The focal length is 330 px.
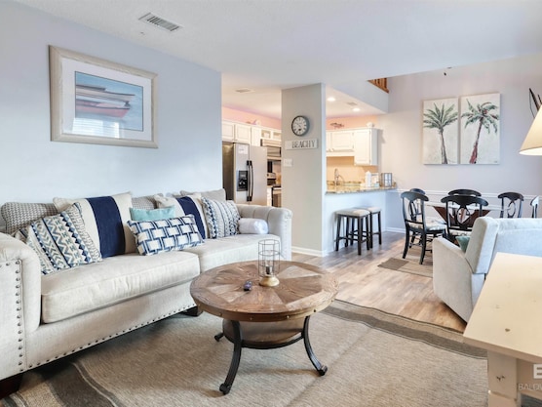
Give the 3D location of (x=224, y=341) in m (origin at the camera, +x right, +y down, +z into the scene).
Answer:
(-0.32, 0.94, 2.29)

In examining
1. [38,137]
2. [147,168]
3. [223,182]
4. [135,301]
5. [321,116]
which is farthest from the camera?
[223,182]

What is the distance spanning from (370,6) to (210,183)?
258 cm

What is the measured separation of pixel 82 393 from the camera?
5.83 feet

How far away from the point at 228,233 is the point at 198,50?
1.92 metres

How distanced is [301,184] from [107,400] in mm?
3673

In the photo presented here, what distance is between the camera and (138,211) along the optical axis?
9.49ft

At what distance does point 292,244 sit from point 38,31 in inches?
148

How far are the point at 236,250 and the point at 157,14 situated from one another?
204 cm

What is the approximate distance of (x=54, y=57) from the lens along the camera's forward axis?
2762 mm

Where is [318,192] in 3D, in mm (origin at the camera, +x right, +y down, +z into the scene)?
(684, -154, 4722)

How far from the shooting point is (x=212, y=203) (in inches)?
137

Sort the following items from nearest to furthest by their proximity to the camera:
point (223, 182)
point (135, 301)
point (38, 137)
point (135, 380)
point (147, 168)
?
point (135, 380)
point (135, 301)
point (38, 137)
point (147, 168)
point (223, 182)

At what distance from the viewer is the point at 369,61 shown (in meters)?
3.69

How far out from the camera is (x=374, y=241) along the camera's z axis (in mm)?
5719

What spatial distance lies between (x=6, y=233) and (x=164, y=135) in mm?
1678

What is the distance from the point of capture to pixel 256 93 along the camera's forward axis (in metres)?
5.28

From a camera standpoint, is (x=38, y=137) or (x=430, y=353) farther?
(x=38, y=137)

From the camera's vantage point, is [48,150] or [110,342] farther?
[48,150]

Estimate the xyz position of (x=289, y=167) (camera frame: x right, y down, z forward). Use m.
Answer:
(0.28, -0.55, 5.04)

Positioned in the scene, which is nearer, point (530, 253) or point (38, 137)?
point (530, 253)

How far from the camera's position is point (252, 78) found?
4446mm

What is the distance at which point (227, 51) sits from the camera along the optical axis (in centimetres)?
346
